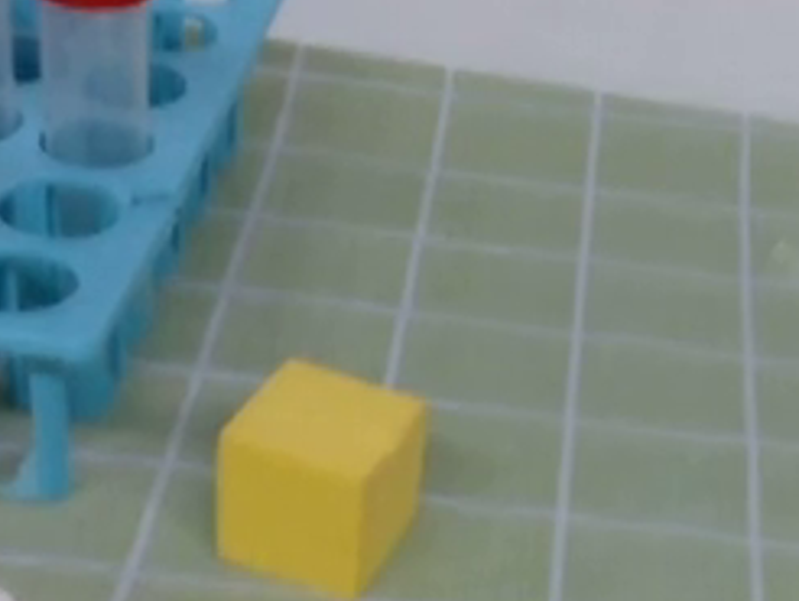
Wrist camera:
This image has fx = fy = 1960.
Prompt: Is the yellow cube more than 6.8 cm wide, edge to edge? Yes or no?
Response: no

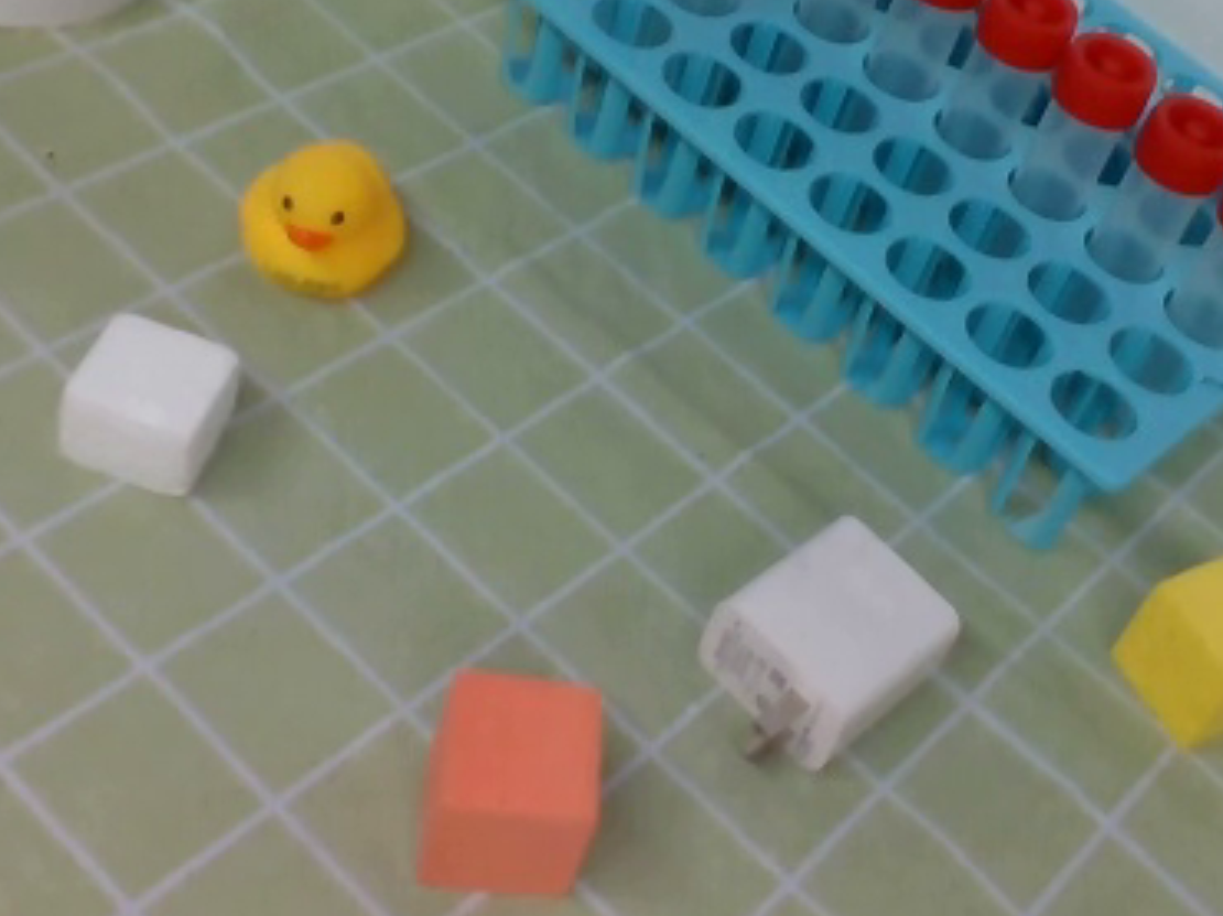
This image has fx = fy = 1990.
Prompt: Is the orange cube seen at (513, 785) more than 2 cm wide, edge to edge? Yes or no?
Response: yes

